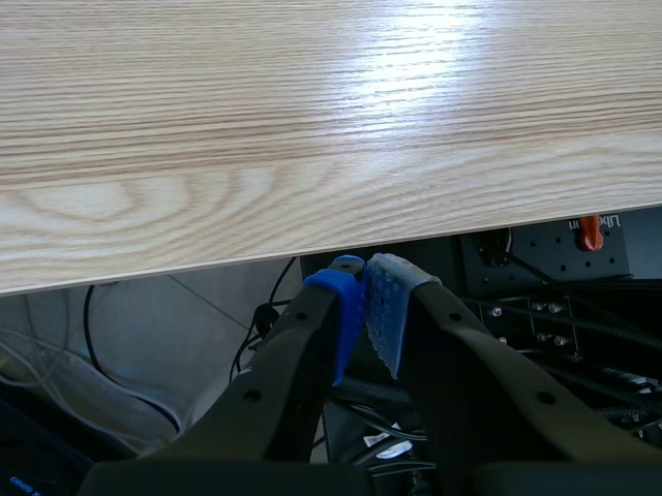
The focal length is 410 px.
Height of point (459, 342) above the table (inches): 3
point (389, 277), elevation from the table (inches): 2
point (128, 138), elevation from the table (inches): 0
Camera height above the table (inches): 6
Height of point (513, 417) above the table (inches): 4
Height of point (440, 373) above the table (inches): 3
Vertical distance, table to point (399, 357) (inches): 2
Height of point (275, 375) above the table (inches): 3
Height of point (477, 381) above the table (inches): 3
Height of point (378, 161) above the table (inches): 0
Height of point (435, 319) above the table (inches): 3
